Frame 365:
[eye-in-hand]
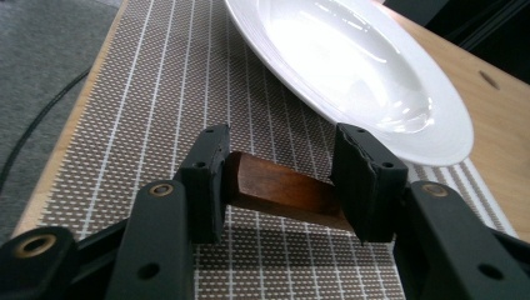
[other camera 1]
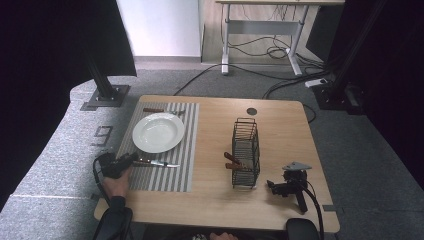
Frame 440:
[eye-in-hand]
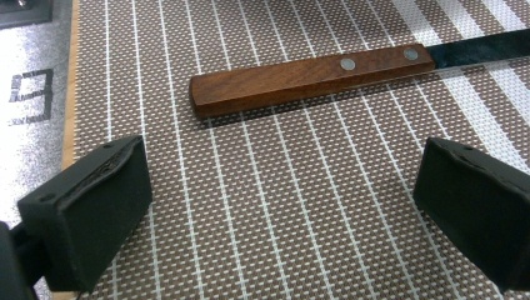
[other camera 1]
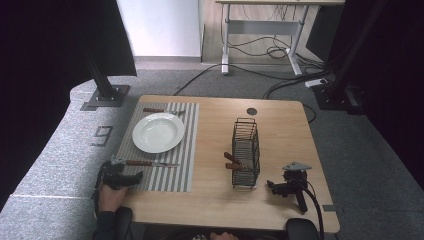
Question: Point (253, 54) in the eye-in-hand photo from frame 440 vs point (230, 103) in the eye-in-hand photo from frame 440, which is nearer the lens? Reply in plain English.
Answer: The nearer one is point (230, 103) in the eye-in-hand photo from frame 440.

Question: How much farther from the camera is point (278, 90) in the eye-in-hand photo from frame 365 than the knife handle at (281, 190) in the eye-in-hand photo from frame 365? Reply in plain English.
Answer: Roughly 90 mm.

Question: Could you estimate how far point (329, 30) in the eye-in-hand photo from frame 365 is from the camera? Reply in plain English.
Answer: Point (329, 30) in the eye-in-hand photo from frame 365 sits about 248 mm away.

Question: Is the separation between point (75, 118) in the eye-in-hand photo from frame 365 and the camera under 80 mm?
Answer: no

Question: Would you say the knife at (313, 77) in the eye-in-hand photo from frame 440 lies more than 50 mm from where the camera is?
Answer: yes

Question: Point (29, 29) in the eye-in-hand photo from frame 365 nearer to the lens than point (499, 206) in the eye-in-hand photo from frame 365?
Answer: no

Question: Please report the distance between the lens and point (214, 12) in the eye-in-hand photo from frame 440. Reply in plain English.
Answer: Looks like 131 mm.

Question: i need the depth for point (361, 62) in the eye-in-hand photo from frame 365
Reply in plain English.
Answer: Somewhere near 245 mm.

